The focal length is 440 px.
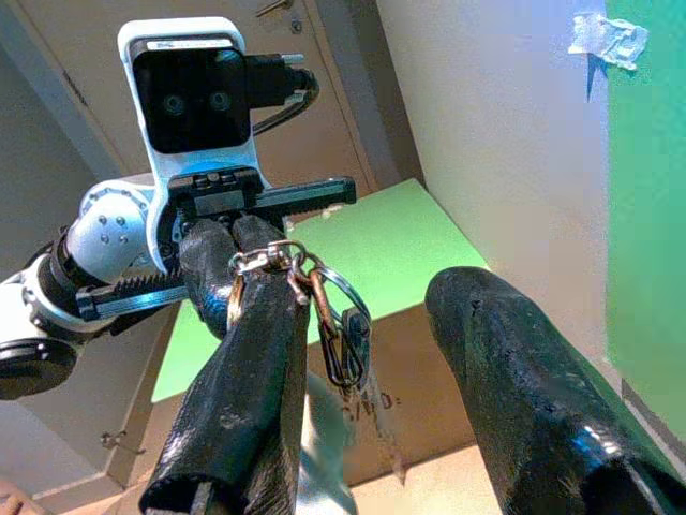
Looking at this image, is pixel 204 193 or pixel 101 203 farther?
pixel 101 203

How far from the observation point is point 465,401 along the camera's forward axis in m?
0.085

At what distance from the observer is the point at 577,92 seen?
31.3 cm

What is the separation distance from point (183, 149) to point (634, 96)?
25.2 cm

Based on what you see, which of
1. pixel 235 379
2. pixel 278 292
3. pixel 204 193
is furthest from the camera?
pixel 204 193

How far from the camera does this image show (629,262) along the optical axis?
30.4 centimetres

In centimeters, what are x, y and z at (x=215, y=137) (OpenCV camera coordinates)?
(-5.2, -4.7, 17.8)

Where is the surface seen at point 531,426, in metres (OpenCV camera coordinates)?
(0.026, 0.024, 0.061)

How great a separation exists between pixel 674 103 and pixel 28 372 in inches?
16.48

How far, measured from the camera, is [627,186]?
0.283 metres

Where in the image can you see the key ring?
(322, 311)

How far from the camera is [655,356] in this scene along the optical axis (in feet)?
1.005

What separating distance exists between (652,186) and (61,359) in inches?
15.61

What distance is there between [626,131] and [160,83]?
0.267m

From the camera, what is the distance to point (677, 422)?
304 mm

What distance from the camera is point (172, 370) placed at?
857 mm

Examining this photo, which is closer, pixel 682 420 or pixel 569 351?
pixel 569 351

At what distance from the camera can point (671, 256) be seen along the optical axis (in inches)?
10.16
